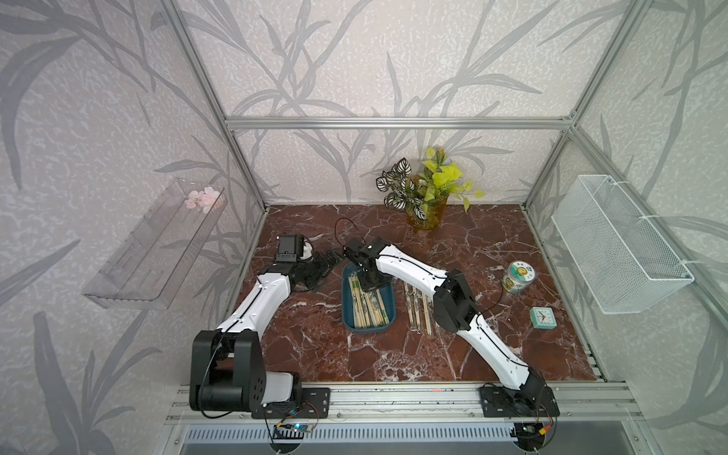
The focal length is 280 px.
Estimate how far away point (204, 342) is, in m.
0.42
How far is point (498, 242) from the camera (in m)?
1.10
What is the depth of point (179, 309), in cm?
78.1
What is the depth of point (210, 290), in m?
0.92
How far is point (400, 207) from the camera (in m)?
1.00
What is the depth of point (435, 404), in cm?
76.2
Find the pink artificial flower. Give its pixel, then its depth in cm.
(210, 200), 77.0 cm
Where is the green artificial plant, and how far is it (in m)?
(427, 192), 0.969 m
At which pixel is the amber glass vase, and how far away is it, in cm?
(433, 211), 118.4 cm
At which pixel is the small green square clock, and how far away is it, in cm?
(541, 318), 88.2 cm
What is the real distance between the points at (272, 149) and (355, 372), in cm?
82.9
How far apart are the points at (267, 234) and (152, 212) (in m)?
0.47
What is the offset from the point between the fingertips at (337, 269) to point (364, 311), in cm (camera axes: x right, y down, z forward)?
8.2, 14.2, 3.1
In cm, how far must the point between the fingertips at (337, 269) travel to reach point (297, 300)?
20.0
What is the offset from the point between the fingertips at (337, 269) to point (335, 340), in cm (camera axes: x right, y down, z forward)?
-0.2, 21.7, -1.7
